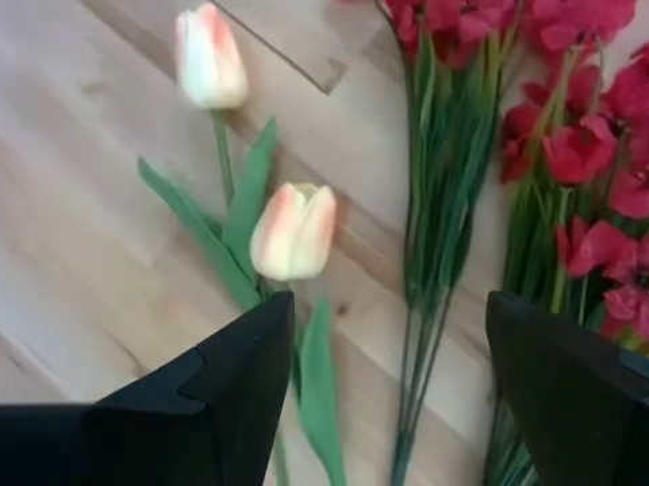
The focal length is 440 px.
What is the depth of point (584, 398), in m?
0.07
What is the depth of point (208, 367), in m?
0.07
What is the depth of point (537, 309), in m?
0.09
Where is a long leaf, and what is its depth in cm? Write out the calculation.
Location: (318, 416)
Opposite edges: (300, 395), (335, 392)
Span in pixels = sqrt((335 - 300)^2 + (395 - 392)^2) = 35 px
Real span ≈ 1.7 cm
Depth = focal length * real span / span in pixels = 440 * 1.7 / 35 = 21.4 cm
